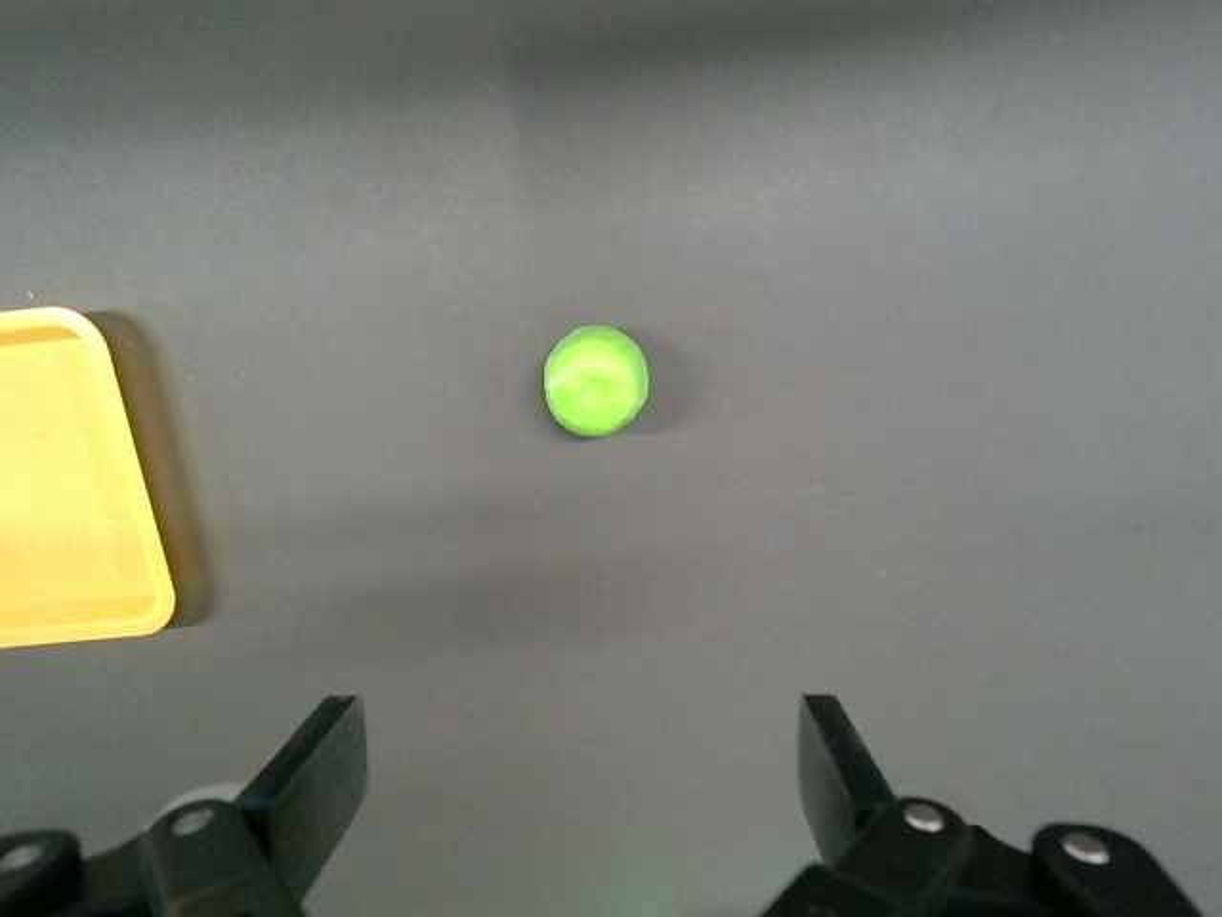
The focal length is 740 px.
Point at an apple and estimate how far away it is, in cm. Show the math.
Position in the image: (596, 383)
Opposite edges: (596, 325), (596, 438)
Apparent size = 438 - 325 = 113 px
True size ≈ 7.6 cm
Depth = focal length · true size / apparent size = 740 · 7.6 / 113 = 49.8 cm
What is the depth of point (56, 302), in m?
0.567
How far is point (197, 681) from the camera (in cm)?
63.5
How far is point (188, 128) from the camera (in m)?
0.534
